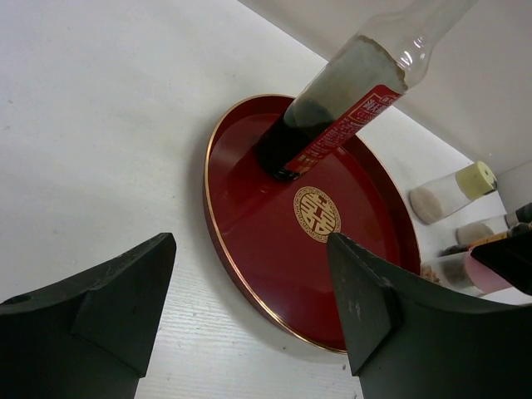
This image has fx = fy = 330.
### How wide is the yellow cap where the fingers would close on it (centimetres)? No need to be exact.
5 cm

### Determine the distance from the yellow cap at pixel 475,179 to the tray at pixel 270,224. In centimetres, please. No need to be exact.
31 cm

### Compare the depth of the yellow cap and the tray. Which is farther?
The yellow cap

